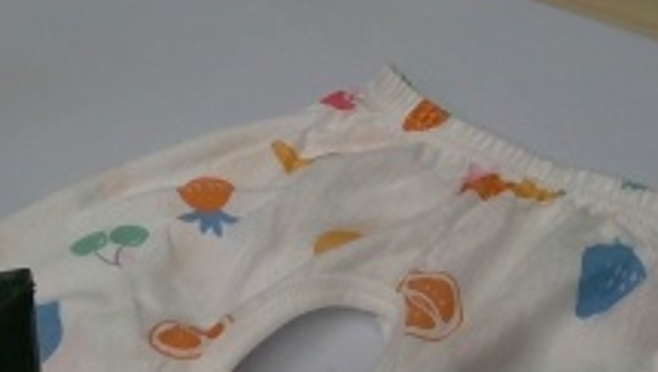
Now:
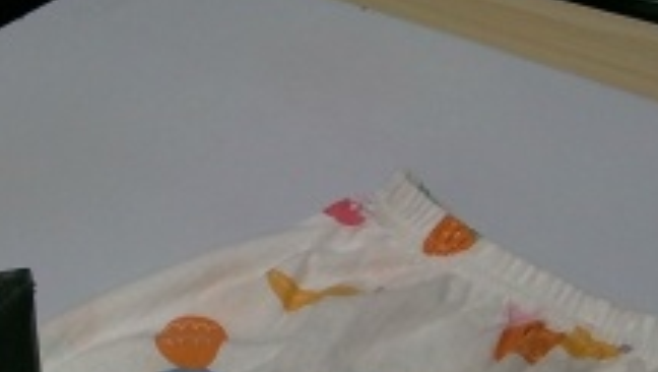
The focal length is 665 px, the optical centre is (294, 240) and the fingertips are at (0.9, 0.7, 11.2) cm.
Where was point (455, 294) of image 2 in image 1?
[427, 157]
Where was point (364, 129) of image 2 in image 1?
[357, 41]
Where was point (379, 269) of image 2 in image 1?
[365, 143]
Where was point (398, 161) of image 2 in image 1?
[386, 60]
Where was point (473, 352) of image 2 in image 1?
[439, 196]
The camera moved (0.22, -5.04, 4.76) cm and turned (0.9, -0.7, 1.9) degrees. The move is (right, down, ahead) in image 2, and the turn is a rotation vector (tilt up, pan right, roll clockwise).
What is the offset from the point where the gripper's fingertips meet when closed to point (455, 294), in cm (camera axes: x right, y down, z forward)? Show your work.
Match in image 1: (427, 157)
Lens distortion: small
Corrected for the turn = (427, 157) rotated by (-0.9, 0.7, -1.9) degrees = (433, 163)
Parallax in y = 163 - 294 = -131 px
Pixels from centre = 163 - 240 = -77 px
Depth = (focal length * move down - pixels from centre * move ahead) / parallax = (665 * (-5.04) - (-77) * 4.76) / (-131) = (-3351.6 - (-366.52)) / (-131) = -2985.08 / (-131) = 22.8 cm
Right of the camera = (x - centre x) * depth / focal length = (455 - 294) * 22.8 / 665 = 5.5 cm
Down from the camera = (y - centre y) * depth / focal length = (294 - 240) * 22.8 / 665 = 1.9 cm
Offset = (right, down, depth) - fingertips = (5.5, 1.9, 22.8) - (0.9, 0.7, 11.2) = (4.6, 1.2, 11.6) cm
If I closed now, would that point be between the fingertips? no
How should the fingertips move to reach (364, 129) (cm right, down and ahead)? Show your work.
Match in image 1: (357, 41)
Lens distortion: small
Corrected for the turn = (357, 41) rotated by (-0.9, 0.7, -1.9) degrees = (358, 50)
Parallax in y = 50 - 129 = -79 px
Pixels from centre = 50 - 240 = -190 px
Depth = (focal length * move down - pixels from centre * move ahead) / parallax = (665 * (-5.04) - (-190) * 4.76) / (-79) = (-3351.6 - (-904.4)) / (-79) = -2447.2 / (-79) = 31.0 cm
Right of the camera = (x - centre x) * depth / focal length = (364 - 294) * 31.0 / 665 = 3.3 cm
Down from the camera = (y - centre y) * depth / focal length = (129 - 240) * 31.0 / 665 = -5.2 cm
Offset = (right, down, depth) - fingertips = (3.3, -5.2, 31.0) - (0.9, 0.7, 11.2) = (2.4, -5.9, 19.8) cm
If I closed now, would that point be between the fingertips? no
